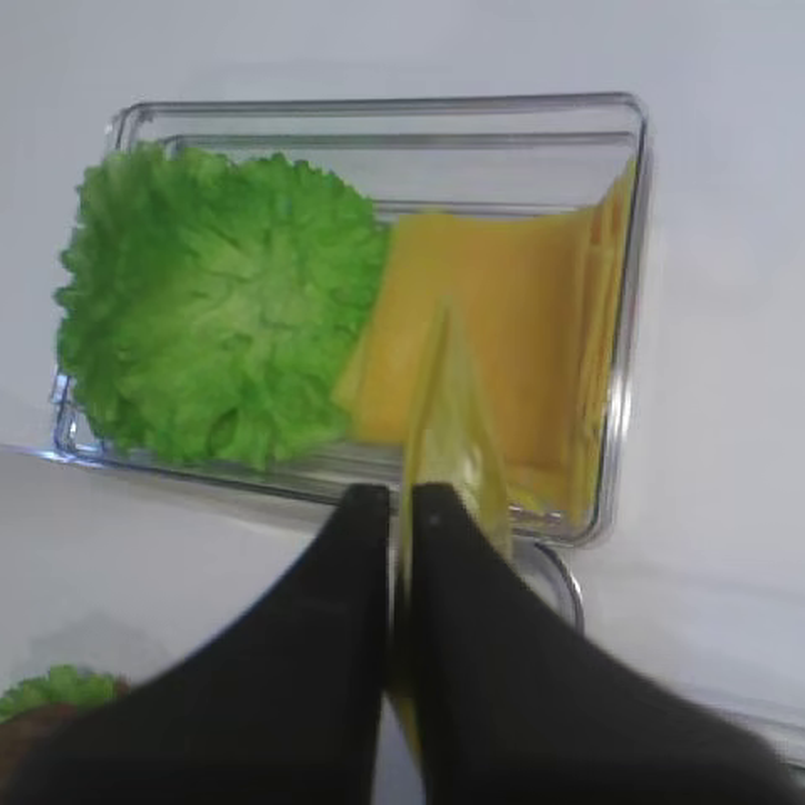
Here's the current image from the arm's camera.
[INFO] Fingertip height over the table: 18.0cm
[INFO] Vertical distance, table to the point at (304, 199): 3.3cm
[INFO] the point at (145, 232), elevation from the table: 6.2cm
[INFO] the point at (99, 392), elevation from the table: 6.7cm
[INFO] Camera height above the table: 29.8cm
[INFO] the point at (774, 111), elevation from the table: 0.0cm
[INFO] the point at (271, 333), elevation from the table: 3.5cm
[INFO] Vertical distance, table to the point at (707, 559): 0.0cm
